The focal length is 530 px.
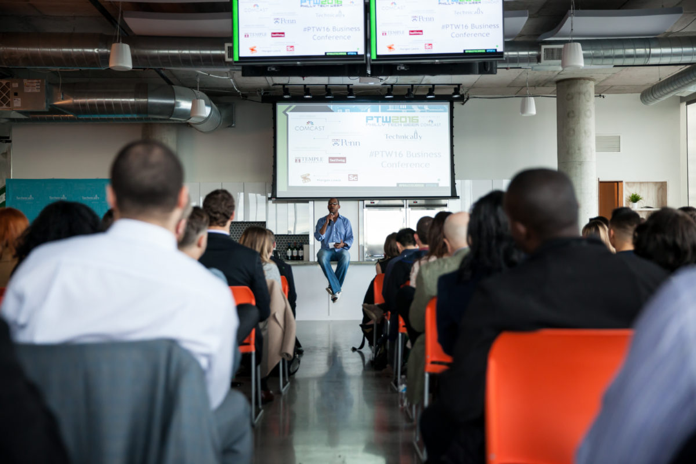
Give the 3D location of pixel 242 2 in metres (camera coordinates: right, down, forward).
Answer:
(-0.76, -1.66, 3.88)

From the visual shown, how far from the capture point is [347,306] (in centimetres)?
718

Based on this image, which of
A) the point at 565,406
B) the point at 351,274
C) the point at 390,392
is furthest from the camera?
the point at 351,274

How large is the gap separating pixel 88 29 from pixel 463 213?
6133 millimetres

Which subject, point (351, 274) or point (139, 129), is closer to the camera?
point (351, 274)

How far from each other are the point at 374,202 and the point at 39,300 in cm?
804

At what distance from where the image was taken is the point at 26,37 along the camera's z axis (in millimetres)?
5645

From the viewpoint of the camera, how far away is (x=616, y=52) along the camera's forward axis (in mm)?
5871

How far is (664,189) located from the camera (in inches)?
380

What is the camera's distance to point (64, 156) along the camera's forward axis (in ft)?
31.3

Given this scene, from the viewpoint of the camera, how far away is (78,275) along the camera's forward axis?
3.44ft

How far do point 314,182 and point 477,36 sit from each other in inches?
197

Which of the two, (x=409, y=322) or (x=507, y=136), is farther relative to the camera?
(x=507, y=136)

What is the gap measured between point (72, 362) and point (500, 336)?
0.88 metres

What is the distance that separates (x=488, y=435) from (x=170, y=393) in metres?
0.74

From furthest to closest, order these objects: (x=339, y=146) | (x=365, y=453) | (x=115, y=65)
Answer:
(x=339, y=146), (x=115, y=65), (x=365, y=453)

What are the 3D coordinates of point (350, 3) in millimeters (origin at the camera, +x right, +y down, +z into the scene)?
(19, -1638, 3840)

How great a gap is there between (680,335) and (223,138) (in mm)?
9597

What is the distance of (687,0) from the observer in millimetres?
6051

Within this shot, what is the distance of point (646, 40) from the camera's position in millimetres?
5988

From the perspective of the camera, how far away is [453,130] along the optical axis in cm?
948

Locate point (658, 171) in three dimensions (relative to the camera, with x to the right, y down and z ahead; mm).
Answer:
(5593, -1092, 9633)

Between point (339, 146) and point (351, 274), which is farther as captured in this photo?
point (339, 146)
